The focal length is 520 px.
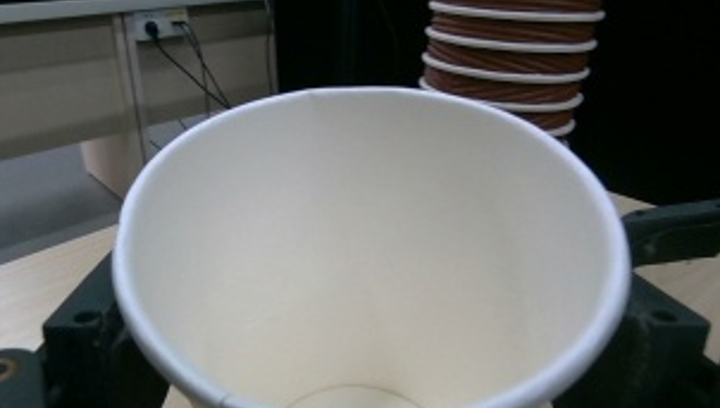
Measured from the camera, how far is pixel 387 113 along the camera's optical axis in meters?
0.090

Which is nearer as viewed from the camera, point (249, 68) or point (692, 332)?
point (692, 332)

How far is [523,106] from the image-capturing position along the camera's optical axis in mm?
273

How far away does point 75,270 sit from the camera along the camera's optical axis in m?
0.365

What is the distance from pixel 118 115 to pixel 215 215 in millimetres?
1625

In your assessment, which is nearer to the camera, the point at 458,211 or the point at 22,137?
the point at 458,211

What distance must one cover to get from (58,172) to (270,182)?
2269 mm

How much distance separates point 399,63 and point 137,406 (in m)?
1.474

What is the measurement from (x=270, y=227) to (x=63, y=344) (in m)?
0.043

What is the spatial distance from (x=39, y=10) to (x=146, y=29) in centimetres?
29.5

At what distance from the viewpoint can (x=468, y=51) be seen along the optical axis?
0.274 metres

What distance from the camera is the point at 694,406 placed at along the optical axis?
0.218 feet

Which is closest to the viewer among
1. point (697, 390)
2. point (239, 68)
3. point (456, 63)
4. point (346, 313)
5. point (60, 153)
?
point (697, 390)

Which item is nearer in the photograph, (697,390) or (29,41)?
(697,390)

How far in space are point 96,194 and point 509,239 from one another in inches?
80.57

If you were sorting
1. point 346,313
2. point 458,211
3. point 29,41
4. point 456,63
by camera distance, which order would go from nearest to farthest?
point 458,211
point 346,313
point 456,63
point 29,41

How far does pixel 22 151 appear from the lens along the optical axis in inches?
53.19

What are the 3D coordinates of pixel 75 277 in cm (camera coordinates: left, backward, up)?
(20.8, -35.6, -5.4)

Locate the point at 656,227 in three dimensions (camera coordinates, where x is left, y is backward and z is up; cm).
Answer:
(-11.7, -21.8, -1.0)

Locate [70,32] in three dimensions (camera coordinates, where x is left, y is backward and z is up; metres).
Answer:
(0.787, -1.342, 0.468)

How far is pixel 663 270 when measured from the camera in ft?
1.328

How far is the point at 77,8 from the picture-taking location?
130.8 cm

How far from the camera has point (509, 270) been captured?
0.288 feet
